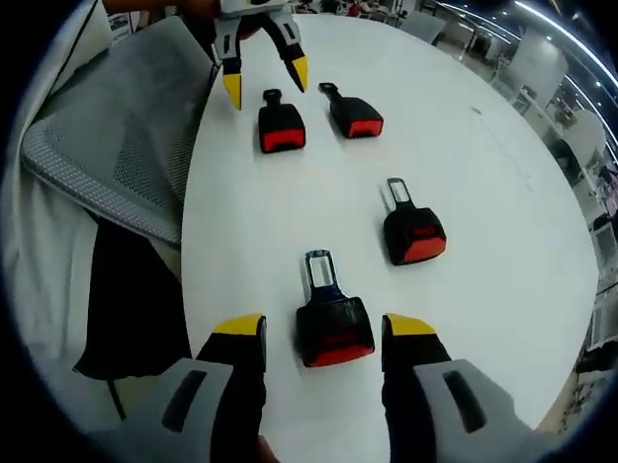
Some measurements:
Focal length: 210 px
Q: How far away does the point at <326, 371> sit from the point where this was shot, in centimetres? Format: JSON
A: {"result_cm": 13.7}
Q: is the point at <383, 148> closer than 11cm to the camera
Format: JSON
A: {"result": false}
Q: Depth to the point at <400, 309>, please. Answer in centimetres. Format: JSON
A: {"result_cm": 16.2}
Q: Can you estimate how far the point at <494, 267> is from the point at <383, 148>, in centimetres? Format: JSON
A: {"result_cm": 21.7}
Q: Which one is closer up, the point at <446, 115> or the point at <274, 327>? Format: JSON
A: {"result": "point at <274, 327>"}
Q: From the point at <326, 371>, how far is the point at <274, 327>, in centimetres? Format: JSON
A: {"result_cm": 5.5}
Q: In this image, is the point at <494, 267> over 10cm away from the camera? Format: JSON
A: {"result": true}
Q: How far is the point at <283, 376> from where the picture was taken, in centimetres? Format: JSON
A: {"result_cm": 13.3}
